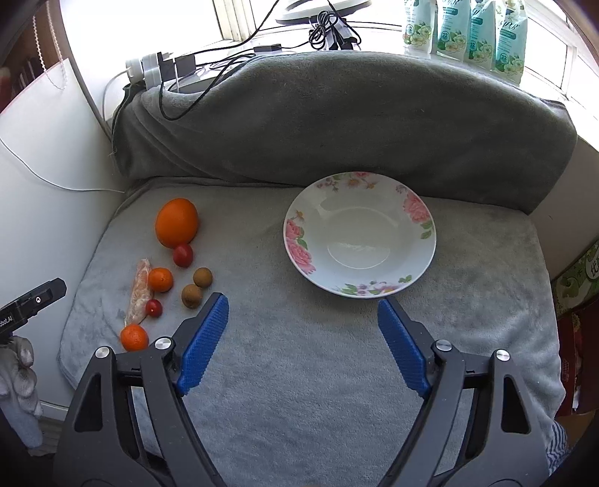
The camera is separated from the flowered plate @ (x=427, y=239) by 23 centimetres.
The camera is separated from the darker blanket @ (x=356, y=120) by 24 centimetres.
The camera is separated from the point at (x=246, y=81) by 21 centimetres.
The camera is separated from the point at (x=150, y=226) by 35 centimetres.
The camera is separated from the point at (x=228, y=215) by 34 centimetres.
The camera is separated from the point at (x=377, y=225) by 28 centimetres.
